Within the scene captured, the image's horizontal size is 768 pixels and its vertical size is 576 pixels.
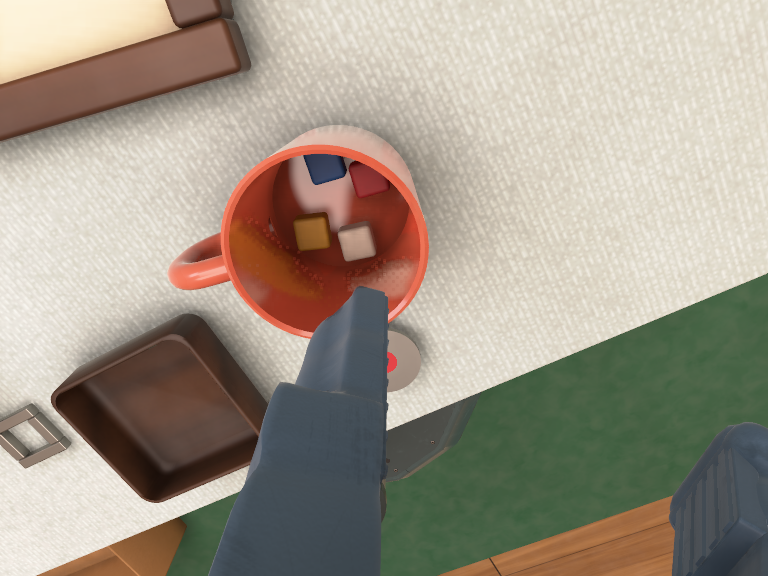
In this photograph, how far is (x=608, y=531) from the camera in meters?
1.391

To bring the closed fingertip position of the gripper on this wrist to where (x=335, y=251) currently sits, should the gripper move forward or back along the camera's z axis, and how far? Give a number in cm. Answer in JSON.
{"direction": "forward", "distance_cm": 10.9}

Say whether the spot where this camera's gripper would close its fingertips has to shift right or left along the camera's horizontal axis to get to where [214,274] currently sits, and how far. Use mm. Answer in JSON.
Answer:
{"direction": "left", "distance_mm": 64}

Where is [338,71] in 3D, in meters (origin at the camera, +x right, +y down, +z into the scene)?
(-0.020, -0.097, 0.230)

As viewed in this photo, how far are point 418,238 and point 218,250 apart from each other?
0.099 metres

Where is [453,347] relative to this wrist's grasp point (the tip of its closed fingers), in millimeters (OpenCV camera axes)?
(41, 18, 138)

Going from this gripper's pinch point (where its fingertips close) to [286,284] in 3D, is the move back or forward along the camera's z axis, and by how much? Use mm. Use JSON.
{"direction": "forward", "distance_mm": 76}

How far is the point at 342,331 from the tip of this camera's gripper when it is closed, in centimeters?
2.7

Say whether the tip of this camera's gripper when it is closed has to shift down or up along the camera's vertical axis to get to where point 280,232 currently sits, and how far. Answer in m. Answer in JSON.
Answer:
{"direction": "up", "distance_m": 0.043}

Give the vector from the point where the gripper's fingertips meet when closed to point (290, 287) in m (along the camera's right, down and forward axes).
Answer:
(-0.039, -0.016, 0.076)

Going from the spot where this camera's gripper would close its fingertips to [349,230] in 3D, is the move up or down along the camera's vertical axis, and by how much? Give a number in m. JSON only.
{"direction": "up", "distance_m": 0.043}

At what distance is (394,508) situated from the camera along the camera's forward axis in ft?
4.436

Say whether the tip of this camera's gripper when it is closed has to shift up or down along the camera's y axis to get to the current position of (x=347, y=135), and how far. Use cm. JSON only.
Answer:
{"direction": "up", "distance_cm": 7.5}

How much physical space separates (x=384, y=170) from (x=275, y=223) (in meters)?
0.092

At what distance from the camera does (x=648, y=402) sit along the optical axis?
120.1 centimetres

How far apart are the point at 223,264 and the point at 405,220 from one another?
9.2 cm

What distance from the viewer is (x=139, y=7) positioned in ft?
0.700

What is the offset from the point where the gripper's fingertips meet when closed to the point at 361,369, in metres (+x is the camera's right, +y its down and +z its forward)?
(-0.002, 0.001, -0.045)

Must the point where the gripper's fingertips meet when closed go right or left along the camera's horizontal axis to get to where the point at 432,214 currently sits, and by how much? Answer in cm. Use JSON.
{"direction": "right", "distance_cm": 2.7}

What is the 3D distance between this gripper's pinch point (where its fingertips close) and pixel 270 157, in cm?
7.4
